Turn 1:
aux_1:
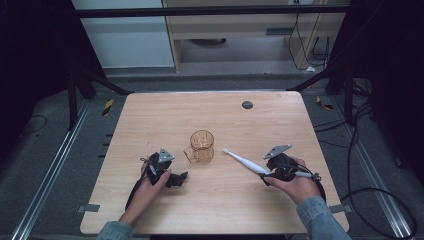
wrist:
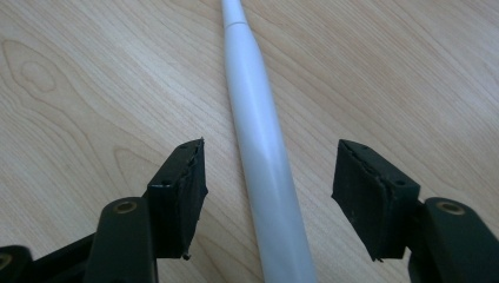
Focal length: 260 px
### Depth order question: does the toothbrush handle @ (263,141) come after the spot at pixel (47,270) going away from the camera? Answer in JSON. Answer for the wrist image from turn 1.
{"answer": true}

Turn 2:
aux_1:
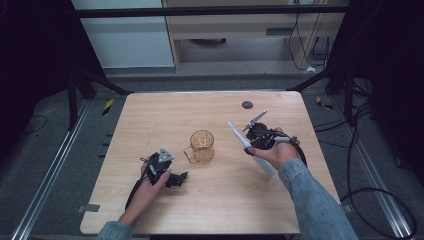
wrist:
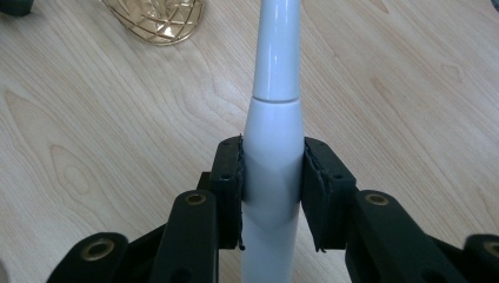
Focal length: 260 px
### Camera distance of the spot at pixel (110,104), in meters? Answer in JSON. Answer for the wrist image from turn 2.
{"answer_m": 0.194}

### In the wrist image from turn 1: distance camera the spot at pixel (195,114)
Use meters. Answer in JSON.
{"answer_m": 0.156}

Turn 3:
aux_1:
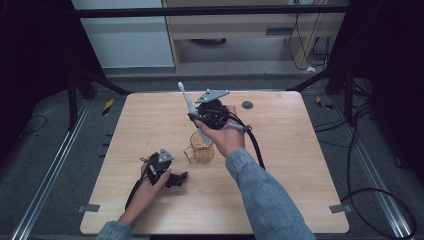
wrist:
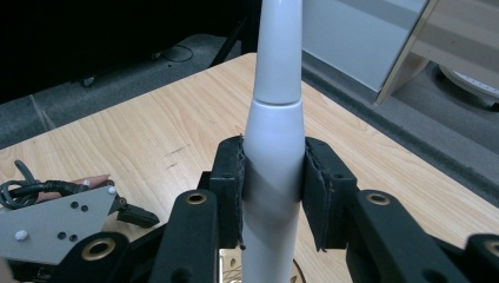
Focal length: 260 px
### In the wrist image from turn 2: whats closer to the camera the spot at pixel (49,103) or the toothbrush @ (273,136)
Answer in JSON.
{"answer": "toothbrush @ (273,136)"}

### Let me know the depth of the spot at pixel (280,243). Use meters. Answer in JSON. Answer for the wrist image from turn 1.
{"answer_m": 0.110}

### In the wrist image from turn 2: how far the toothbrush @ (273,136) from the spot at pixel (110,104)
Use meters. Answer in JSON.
{"answer_m": 0.159}

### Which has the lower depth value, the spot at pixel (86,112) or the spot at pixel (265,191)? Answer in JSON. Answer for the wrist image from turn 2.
{"answer": "spot at pixel (265,191)"}

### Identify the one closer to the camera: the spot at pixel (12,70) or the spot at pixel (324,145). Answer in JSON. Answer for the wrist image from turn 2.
{"answer": "spot at pixel (324,145)"}

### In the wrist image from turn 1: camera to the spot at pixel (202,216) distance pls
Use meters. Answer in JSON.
{"answer_m": 0.142}

